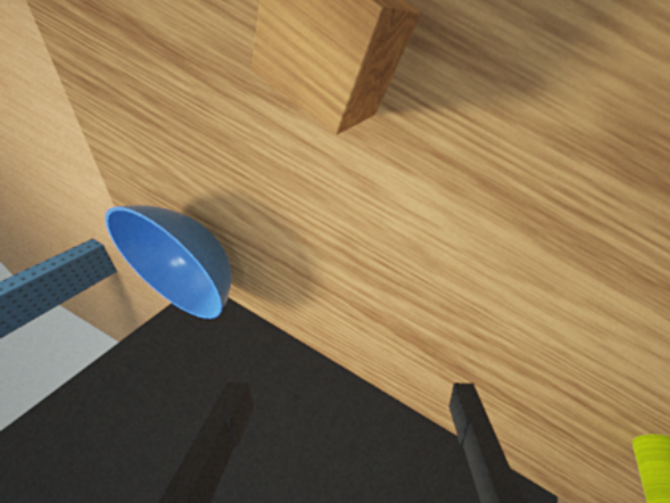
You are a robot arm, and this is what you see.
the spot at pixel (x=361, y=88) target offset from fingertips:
right 0.5 cm / up 11.4 cm / forward 5.6 cm
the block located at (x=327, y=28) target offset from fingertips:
left 0.7 cm / up 13.1 cm / forward 4.8 cm
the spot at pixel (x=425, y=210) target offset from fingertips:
right 4.4 cm / up 5.6 cm / forward 9.6 cm
